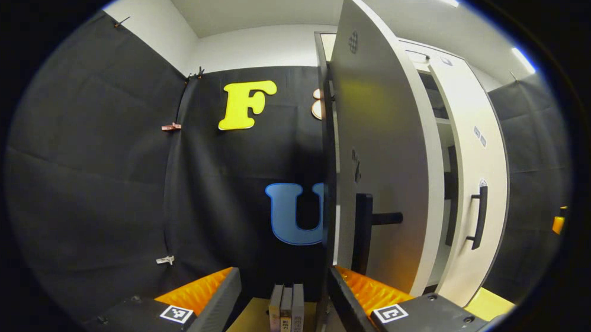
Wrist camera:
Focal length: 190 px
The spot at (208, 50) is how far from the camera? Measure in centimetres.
The z-distance from the camera to the spot at (208, 50) is 99.7 centimetres.
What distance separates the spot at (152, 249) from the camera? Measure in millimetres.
The spot at (152, 249) sits 554 millimetres from the camera.
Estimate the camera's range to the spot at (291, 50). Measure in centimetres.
Along the camera's viewing axis, the spot at (291, 50) is 97.9 centimetres out.
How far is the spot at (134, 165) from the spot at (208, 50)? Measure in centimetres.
Measured in 3D, the distance from the spot at (134, 165) to the spot at (208, 50) is 103.5 centimetres.
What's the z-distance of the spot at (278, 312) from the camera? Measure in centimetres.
Seen from the camera, the spot at (278, 312) lies at a depth of 37.7 centimetres.
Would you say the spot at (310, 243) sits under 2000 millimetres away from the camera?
yes
